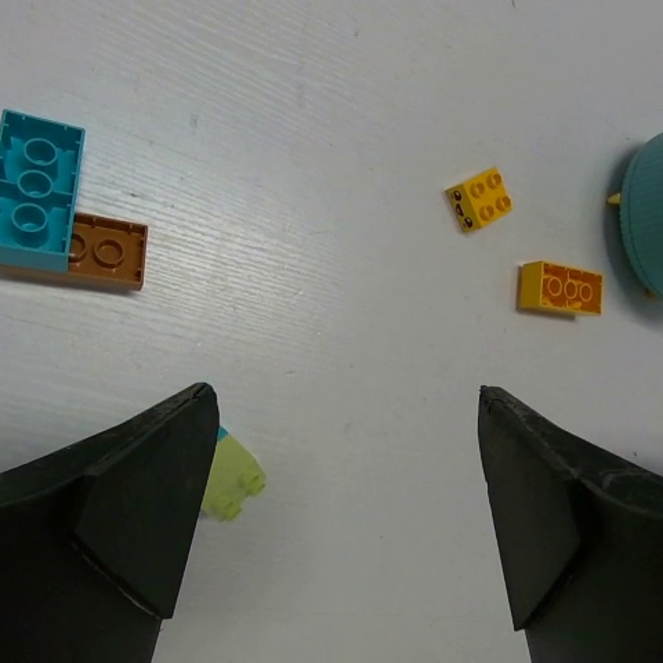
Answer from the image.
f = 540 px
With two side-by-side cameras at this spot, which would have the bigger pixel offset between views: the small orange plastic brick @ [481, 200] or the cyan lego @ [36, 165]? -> The cyan lego.
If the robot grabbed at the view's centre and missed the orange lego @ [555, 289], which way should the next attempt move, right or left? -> Right.
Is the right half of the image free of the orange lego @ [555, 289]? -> No.
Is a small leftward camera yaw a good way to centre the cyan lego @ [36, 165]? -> Yes.
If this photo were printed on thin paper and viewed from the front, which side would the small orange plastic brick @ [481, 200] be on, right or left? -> Right.
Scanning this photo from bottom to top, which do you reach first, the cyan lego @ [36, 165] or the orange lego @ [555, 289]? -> The orange lego.
